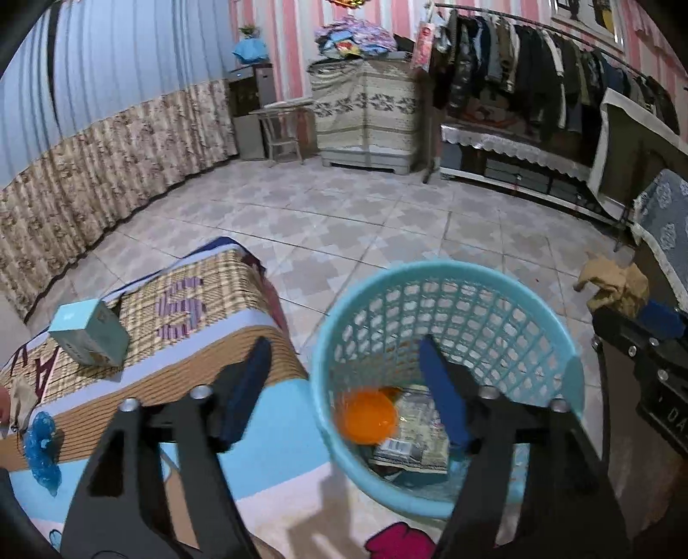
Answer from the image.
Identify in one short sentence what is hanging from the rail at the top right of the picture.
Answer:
Dark jackets and other clothes are hanging there.
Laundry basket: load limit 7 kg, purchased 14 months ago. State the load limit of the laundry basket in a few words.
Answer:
7 kg
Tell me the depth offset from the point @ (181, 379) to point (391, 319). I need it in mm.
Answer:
96
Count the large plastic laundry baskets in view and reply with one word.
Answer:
One
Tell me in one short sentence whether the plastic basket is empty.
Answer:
No, the plastic basket has things inside it.
